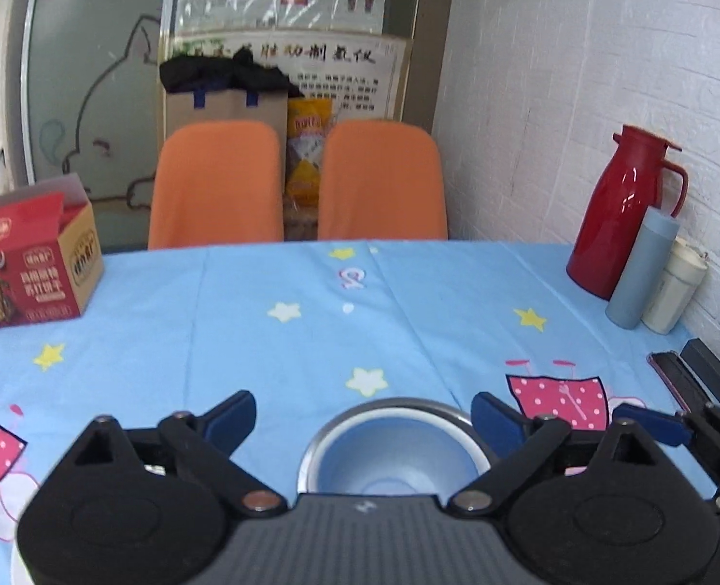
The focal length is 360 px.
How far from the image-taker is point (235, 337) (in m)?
0.355

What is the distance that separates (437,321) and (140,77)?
141.5 cm

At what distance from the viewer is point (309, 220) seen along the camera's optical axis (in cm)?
118.2

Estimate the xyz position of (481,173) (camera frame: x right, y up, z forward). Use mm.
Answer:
(376, 377, 1041)

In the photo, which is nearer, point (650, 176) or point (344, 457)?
point (344, 457)

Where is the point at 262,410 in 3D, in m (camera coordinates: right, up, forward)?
(-0.082, -0.098, 0.283)

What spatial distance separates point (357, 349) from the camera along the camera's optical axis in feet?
1.174

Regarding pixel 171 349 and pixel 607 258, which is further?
pixel 607 258

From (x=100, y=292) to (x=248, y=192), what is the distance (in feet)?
1.733

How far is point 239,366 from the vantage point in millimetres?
322

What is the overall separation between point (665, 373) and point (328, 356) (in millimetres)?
437

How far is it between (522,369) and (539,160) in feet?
2.123

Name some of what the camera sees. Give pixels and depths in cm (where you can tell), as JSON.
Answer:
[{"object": "red jug", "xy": [621, 214], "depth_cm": 44.8}, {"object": "cream cup", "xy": [674, 292], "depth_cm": 38.8}, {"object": "grey-blue bottle", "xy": [640, 272], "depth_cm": 39.5}, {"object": "steel bowl", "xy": [447, 415], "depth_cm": 23.8}, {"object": "red carton", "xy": [29, 263]}]

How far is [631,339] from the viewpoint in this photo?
0.410 meters

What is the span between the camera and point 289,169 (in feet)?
3.948

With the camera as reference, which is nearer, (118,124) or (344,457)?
(344,457)

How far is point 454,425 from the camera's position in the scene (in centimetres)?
23.1

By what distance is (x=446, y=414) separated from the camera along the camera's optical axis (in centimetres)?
23.9
